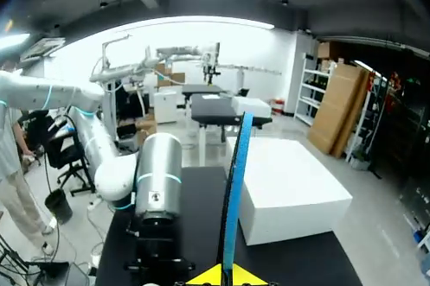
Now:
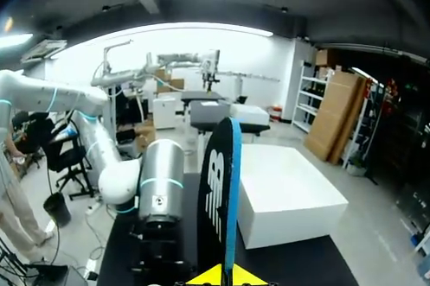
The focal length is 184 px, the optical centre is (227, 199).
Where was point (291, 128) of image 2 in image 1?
[293, 121]
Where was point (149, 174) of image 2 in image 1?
[145, 170]
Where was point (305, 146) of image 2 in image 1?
[308, 139]
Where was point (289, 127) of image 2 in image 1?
[291, 120]
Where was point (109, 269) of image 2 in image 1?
[107, 267]
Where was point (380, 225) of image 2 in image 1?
[383, 220]
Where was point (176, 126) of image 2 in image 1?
[177, 120]
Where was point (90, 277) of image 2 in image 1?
[91, 273]
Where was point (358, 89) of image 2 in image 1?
[361, 82]
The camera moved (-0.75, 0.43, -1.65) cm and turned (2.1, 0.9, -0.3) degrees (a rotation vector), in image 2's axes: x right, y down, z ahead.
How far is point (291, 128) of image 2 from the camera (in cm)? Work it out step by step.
Match in image 1: (293, 121)
Lens distortion: too large to triangulate
Depth by eye ≈ 440.8 cm
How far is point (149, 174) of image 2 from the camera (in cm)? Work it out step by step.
Match in image 1: (145, 170)
Lens distortion: too large to triangulate
Depth by eye ≈ 36.5 cm
